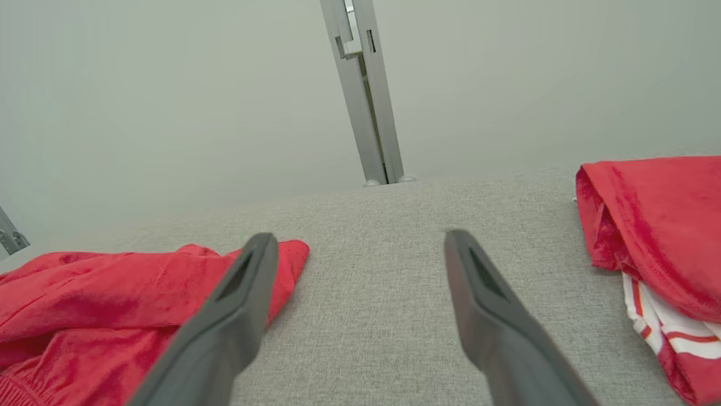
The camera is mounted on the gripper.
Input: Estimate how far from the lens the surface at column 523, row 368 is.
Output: 73mm
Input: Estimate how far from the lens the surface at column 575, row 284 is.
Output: 278mm
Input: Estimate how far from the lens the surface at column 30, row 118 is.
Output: 887mm
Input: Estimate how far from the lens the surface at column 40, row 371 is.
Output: 226mm
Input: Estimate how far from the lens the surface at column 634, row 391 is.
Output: 210mm
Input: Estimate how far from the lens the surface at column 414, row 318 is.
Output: 281mm
